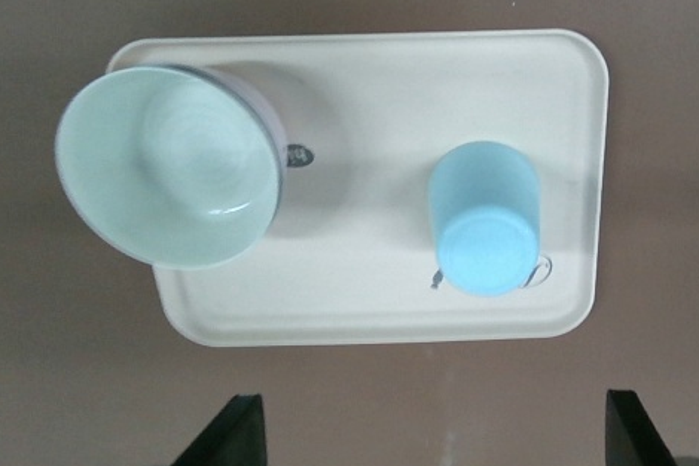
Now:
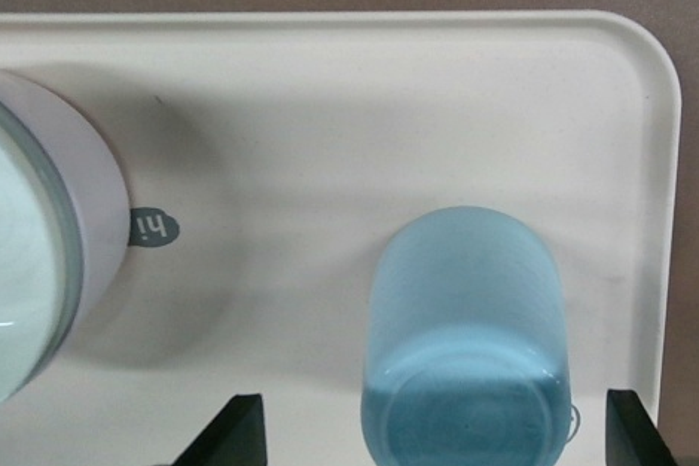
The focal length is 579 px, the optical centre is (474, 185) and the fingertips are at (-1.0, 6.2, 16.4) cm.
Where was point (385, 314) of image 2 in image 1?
[443, 201]
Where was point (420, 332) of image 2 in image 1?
[462, 210]
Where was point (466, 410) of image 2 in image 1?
[487, 247]
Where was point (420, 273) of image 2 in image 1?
[459, 180]
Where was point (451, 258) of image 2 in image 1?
[476, 171]
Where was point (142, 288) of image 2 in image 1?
[292, 191]
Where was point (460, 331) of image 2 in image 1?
[482, 208]
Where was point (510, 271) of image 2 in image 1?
[508, 178]
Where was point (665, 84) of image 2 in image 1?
[600, 70]
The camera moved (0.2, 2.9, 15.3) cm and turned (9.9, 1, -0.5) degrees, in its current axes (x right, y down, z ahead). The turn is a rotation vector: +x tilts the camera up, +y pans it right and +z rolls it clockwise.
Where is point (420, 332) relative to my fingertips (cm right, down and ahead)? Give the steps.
In image 1: (462, 210)
Lens distortion: small
Corrected for the turn = (462, 210) rotated by (-9.9, -1, 0.5) degrees = (451, 312)
Disparity in x = 451 - 420 = 31 px
Pixels from centre = 451 - 474 = -23 px
Depth = (focal length · move right - pixels from centre · move ahead) / disparity = (579 · 0.2 - (-23) · 15.3) / 31 = (115.8 - (-351.9)) / 31 = 467.7 / 31 = 15.1 cm
Right of the camera = (x - centre x) · depth / focal length = (420 - 474) · 15.1 / 579 = -1.4 cm
Down from the camera = (y - centre y) · depth / focal length = (332 - 185) · 15.1 / 579 = 3.8 cm
Offset = (right, down, depth) - fingertips = (-1.4, 3.8, 15.1) - (-1.0, 6.2, 16.4) = (-0.4, -2.4, -1.3) cm
Between the fingers? no
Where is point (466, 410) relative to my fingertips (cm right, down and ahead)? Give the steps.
In image 1: (487, 247)
Lens distortion: small
Corrected for the turn = (487, 247) rotated by (-9.9, -1, 0.5) degrees = (476, 351)
Disparity in y = 351 - 410 = -59 px
Pixels from centre = 351 - 185 = 166 px
Depth = (focal length · move down - pixels from centre · move ahead) / disparity = (579 · 2.9 - 166 · 15.3) / (-59) = (1679.1 - 2539.8) / (-59) = -860.7 / (-59) = 14.6 cm
Right of the camera = (x - centre x) · depth / focal length = (466 - 474) · 14.6 / 579 = -0.2 cm
Down from the camera = (y - centre y) · depth / focal length = (410 - 185) · 14.6 / 579 = 5.7 cm
Offset = (right, down, depth) - fingertips = (-0.2, 5.7, 14.6) - (-1.0, 6.2, 16.4) = (0.8, -0.5, -1.8) cm
Between the fingers? yes
